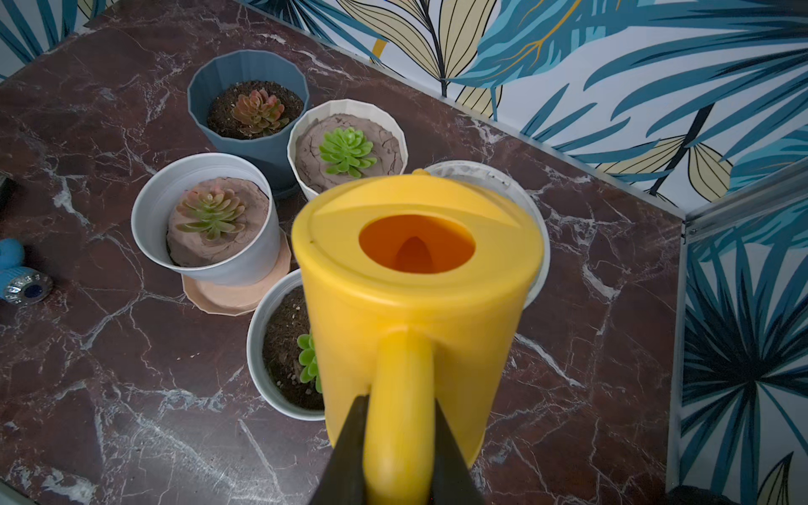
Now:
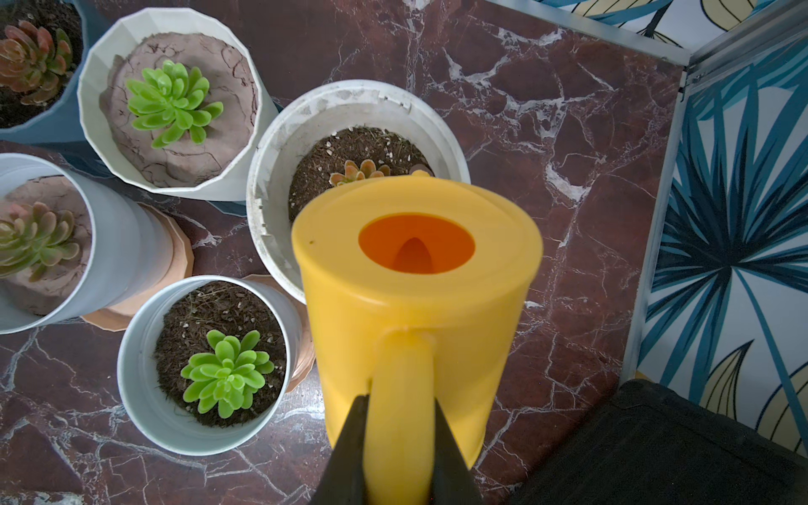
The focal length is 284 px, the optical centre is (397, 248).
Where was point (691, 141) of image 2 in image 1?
[696, 276]
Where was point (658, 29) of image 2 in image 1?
[659, 191]
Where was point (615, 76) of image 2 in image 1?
[632, 214]
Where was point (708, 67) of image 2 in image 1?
[701, 224]
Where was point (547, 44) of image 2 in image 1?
[580, 183]
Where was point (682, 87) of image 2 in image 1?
[683, 234]
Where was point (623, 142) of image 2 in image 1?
[643, 261]
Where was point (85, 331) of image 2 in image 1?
[176, 311]
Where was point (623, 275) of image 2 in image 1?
[656, 374]
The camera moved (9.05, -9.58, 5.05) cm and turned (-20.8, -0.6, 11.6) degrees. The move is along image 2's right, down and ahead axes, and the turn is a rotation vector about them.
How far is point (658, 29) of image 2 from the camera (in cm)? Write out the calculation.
Same point in image 1: (659, 191)
Lens distortion: small, but non-square pixels can throw off triangulation
Depth by eye ≈ 39.2 cm
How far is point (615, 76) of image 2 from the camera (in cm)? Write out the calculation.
Same point in image 1: (632, 214)
Lens distortion: small, but non-square pixels can throw off triangulation
Depth by eye ≈ 38.0 cm
